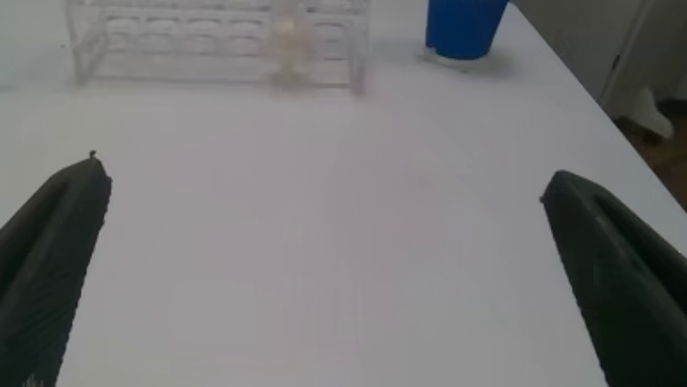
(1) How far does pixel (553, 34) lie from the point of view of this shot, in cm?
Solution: 164.8 centimetres
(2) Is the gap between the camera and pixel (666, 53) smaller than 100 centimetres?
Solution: no
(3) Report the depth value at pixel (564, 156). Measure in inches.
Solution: 17.2 inches
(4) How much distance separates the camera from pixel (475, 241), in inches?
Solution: 14.1 inches
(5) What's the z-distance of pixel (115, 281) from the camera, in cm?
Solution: 30.1 centimetres
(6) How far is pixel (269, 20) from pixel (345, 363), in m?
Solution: 0.293 metres
